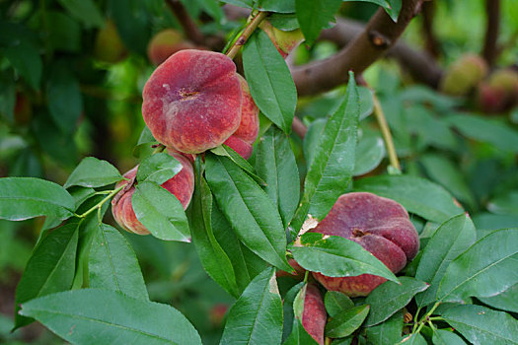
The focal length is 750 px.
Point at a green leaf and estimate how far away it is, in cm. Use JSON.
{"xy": [331, 161], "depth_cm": 45.1}
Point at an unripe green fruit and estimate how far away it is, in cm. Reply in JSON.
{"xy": [464, 75], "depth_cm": 89.0}
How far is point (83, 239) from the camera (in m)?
0.450
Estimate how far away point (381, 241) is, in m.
0.451
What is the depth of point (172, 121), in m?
0.434
